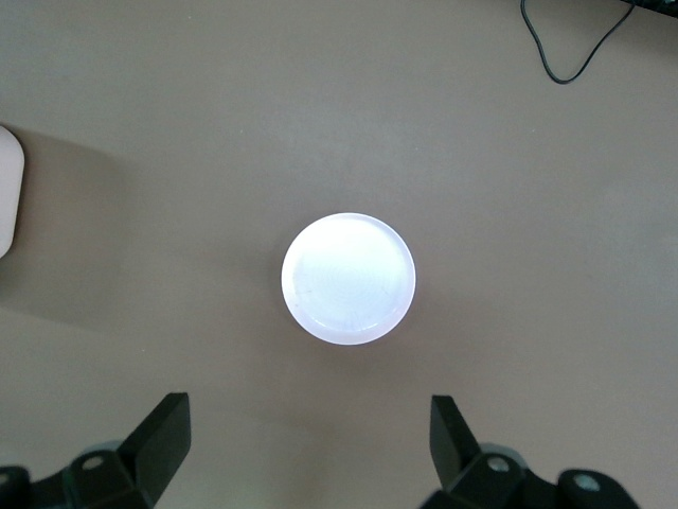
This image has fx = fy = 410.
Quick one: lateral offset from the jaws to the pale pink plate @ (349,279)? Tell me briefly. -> Roughly 25 millimeters to the right.
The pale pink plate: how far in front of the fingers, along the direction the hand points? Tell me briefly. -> 413 millimeters.
